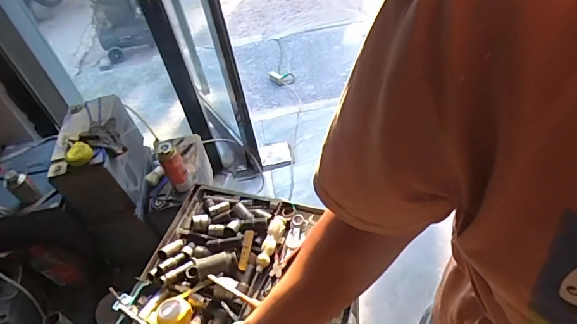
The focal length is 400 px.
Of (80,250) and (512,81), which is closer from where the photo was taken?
(512,81)

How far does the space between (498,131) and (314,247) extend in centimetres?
26.6

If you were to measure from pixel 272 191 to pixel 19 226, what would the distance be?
101.2 cm

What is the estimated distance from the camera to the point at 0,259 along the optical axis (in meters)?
1.188

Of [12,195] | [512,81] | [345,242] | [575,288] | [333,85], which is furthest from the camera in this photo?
[333,85]

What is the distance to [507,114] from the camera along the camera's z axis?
7.17 inches

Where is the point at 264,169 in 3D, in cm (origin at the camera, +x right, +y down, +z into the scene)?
(-11.3, 3.5, 190.3)

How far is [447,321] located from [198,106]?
172.5 centimetres

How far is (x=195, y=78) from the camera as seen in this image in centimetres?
200.3

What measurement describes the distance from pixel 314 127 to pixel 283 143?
19.0 centimetres

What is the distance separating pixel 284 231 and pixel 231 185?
106.5 cm

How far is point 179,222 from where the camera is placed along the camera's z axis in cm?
90.1

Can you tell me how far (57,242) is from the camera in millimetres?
1270

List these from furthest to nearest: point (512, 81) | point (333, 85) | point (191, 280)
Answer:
point (333, 85) > point (191, 280) > point (512, 81)

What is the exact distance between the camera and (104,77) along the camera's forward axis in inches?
100.24

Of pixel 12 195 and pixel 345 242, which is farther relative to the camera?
pixel 12 195

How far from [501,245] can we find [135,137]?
1300mm

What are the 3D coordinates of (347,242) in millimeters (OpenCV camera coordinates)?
(62, 85, 421)

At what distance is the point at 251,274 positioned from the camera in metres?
0.796

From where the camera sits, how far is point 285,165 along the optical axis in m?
1.927

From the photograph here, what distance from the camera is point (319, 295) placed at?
0.433 metres

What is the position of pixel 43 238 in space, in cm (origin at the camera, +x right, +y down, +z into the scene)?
(-76.8, 24.1, 124.7)
